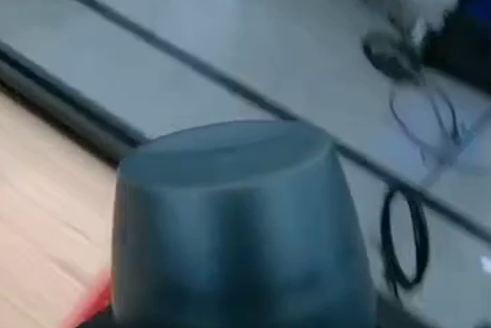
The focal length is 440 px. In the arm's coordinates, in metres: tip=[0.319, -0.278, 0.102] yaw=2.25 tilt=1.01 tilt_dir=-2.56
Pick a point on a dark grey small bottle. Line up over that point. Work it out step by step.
Dark grey small bottle: at (232, 256)
Where the gripper would land: (237, 307)
Offset right in the picture ≈ -0.011 m
Offset up in the picture ≈ -0.013 m, ignoring height (the point only appears above the landing spot because of the viewpoint)
Picture right, in the arm's axes = (cos(yaw), sin(yaw)) = (cos(2.25), sin(2.25)) = (-0.628, 0.778)
Picture up, in the arm's axes = (-sin(yaw), cos(yaw)) = (-0.778, -0.628)
Move = offset right * picture right + offset up * picture up = -0.011 * (-0.628, 0.778) + (-0.013) * (-0.778, -0.628) = (0.017, 0.000) m
Goal = tip + move = (0.319, -0.278) + (0.017, 0.000) = (0.336, -0.278) m
Length of the move = sqrt(0.017^2 + 0.000^2) = 0.017 m
Lined up to begin with (within 0.02 m)? 0.017 < 0.02, so yes
